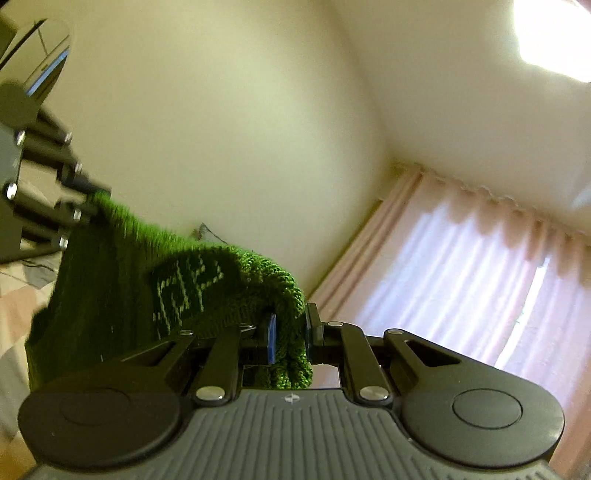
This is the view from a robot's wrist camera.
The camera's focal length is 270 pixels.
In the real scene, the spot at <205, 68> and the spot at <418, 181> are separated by 1906mm, point to point.
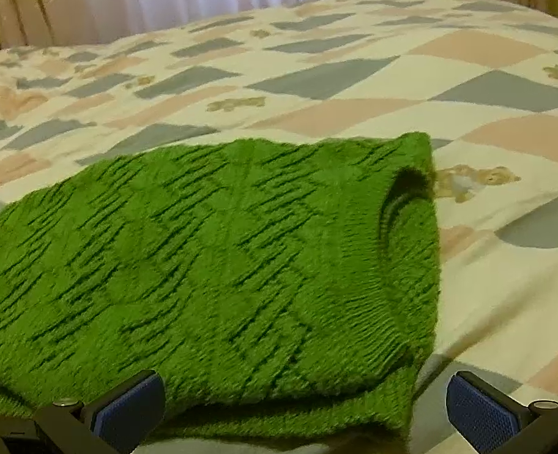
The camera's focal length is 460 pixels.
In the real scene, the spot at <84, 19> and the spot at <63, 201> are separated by 1891mm, point to point.
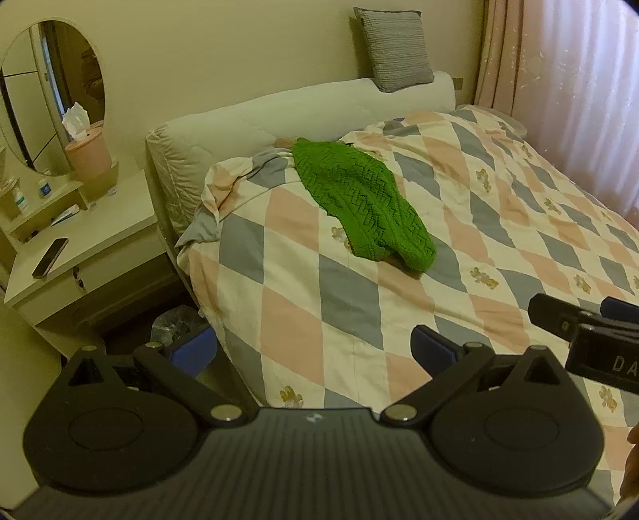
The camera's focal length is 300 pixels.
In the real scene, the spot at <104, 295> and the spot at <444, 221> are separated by 1395mm, point to point.
